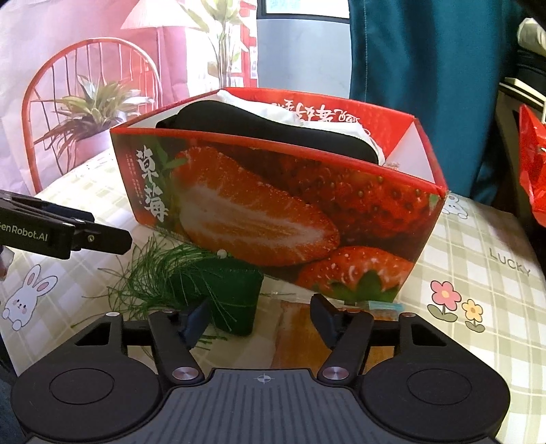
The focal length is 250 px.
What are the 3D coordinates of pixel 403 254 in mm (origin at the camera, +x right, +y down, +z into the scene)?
(97, 10, 155)

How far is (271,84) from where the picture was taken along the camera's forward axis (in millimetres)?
1764

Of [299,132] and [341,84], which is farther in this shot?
[341,84]

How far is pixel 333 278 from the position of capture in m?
0.201

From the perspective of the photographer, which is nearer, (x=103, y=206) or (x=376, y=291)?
(x=376, y=291)

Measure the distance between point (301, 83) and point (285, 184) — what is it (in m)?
1.944

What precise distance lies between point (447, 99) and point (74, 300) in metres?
0.595

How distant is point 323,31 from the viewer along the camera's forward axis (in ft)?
4.501

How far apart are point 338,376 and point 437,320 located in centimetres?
20.6

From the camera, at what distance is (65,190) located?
0.388 metres

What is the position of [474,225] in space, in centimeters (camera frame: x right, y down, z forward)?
(33.8, -2.2, 30.0)

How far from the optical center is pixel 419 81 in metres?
0.311

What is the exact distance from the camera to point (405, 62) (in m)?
0.305

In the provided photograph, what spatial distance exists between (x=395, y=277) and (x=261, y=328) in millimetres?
111

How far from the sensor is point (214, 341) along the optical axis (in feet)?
0.620

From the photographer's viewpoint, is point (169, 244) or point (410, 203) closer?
point (410, 203)

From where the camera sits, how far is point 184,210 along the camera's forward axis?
23.8cm

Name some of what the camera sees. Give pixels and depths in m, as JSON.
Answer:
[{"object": "dark green fringed cloth", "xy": [221, 290], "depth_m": 0.178}, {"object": "wooden-looking mat", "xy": [297, 335], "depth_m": 0.159}]
